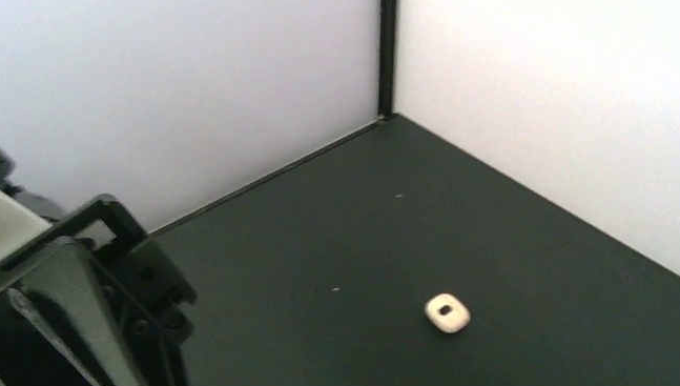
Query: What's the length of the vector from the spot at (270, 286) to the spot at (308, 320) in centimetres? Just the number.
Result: 8.3
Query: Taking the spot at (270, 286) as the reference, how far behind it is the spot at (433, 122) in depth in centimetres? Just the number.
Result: 27.5
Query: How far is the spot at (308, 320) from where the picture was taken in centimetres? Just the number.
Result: 62.0
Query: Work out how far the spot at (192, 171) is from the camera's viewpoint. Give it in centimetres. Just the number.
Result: 80.6
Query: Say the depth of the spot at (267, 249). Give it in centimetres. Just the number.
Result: 72.1
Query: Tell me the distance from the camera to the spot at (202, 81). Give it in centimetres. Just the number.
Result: 73.3
